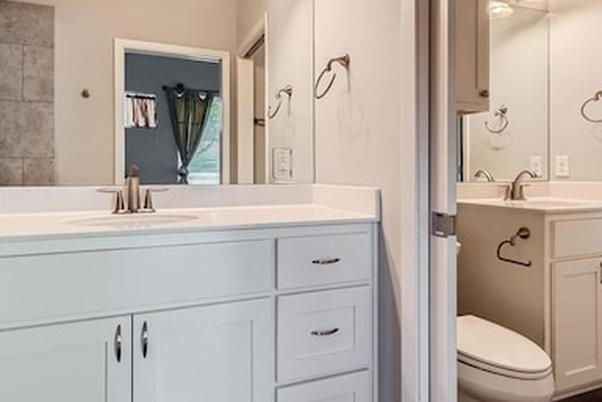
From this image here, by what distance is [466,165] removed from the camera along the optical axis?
2203mm

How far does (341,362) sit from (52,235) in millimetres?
897

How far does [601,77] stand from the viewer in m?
2.20

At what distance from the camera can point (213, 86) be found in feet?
5.47

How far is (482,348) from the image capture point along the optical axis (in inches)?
57.4

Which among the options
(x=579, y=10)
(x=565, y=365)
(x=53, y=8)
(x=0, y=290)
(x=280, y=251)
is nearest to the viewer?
(x=0, y=290)

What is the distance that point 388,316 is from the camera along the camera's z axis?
1.33 metres

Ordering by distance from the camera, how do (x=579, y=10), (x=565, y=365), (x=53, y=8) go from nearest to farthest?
(x=53, y=8)
(x=565, y=365)
(x=579, y=10)

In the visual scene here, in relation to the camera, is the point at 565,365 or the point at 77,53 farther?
the point at 565,365

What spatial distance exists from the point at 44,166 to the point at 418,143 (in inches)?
50.5

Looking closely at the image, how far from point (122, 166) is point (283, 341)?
891mm

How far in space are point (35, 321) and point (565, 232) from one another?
1.90 metres

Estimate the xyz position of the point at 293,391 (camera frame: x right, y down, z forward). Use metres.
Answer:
(-0.02, 0.56, 1.25)

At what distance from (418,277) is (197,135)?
3.34 feet

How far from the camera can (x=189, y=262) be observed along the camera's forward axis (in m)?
1.10

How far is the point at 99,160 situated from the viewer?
4.92ft

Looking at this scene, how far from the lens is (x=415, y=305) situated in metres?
1.19

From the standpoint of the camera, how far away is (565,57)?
237 centimetres

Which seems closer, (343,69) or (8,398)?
(8,398)

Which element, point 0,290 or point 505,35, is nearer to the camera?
point 0,290

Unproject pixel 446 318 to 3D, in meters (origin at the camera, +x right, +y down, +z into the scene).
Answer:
(0.40, 0.32, 1.15)

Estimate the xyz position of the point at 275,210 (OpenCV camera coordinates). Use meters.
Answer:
(-0.10, 0.03, 1.65)

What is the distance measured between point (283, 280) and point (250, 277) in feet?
0.33
